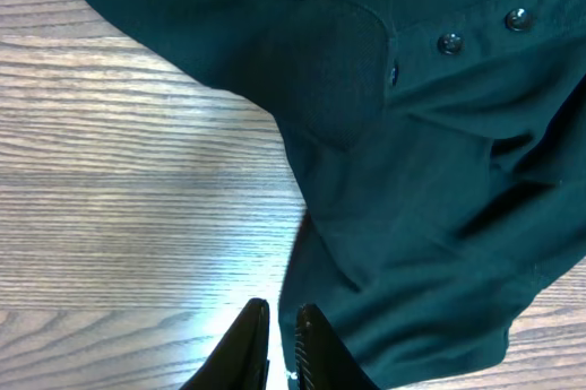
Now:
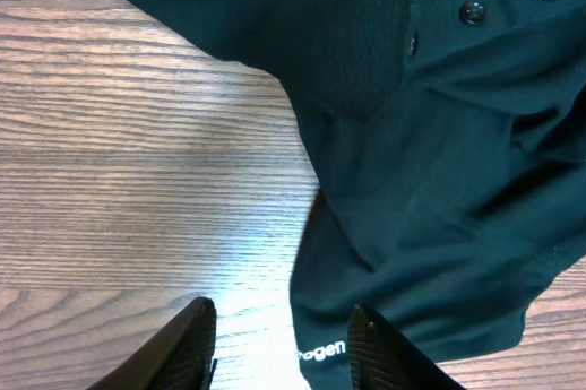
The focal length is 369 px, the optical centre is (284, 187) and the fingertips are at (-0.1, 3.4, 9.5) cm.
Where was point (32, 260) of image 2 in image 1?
[21, 281]
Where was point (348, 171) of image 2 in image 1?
[334, 193]
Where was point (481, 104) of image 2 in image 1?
[460, 129]
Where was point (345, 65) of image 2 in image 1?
[328, 95]
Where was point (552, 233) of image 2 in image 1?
[531, 252]
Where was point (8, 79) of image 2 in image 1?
[1, 104]
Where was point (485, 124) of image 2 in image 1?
[465, 148]
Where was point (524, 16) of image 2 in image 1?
[498, 47]
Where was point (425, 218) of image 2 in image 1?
[410, 238]
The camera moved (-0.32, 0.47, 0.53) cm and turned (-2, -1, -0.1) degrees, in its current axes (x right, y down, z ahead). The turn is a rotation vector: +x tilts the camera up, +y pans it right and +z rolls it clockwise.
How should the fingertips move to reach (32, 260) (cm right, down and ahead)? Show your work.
Match in image 1: (21, 281)
Lens distortion: small
Without the rotation = (21, 281) rotated by (2, 1, 0.1) degrees = (33, 266)
Disparity in y = 266 - 260 = 6 px, too small to triangulate
Estimated depth ≈ 22.5 cm
Right of the camera ≈ -15.6 cm
Down from the camera ≈ 4.5 cm
From the fingertips = (right, down, depth) - fingertips = (-15.6, 4.5, 22.5) - (-0.1, 3.4, 9.5) = (-15.5, 1.1, 13.0) cm
Between the fingers? no
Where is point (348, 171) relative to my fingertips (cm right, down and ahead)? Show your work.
Match in image 1: (334, 193)
Lens distortion: small
Without the rotation = (334, 193) rotated by (2, 1, 0.1) degrees = (341, 180)
Disparity in y = 180 - 171 = 9 px, too small to triangulate
Estimated depth ≈ 19.6 cm
Right of the camera = (x - centre x) * depth / focal length = (348 - 284) * 19.6 / 369 = 3.4 cm
Down from the camera = (y - centre y) * depth / focal length = (171 - 187) * 19.6 / 369 = -0.8 cm
From the fingertips = (right, down, depth) - fingertips = (3.4, -0.8, 19.6) - (-0.1, 3.4, 9.5) = (3.5, -4.2, 10.1) cm
Between the fingers? no
